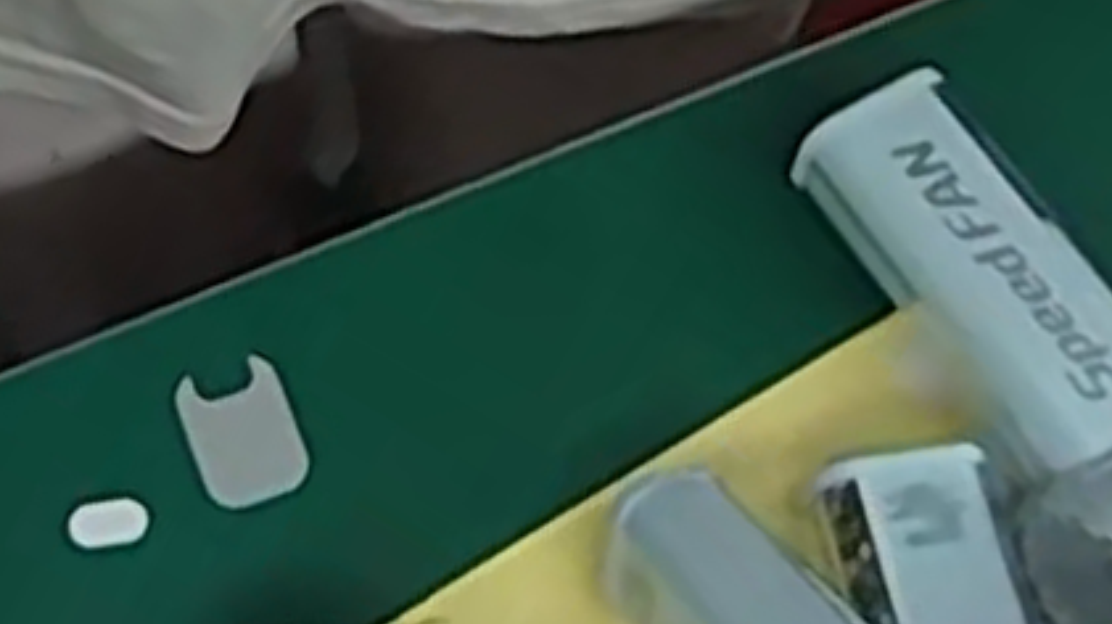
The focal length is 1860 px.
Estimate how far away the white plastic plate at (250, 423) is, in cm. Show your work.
Endpoints: (188, 375), (240, 510)
Physical span ≈ 3.5 cm
Apparent span = √((240 − 188)² + (510 − 375)²) = 145 px
Depth = focal length × physical span / apparent span = 1860 × 3.5 / 145 = 44.9 cm
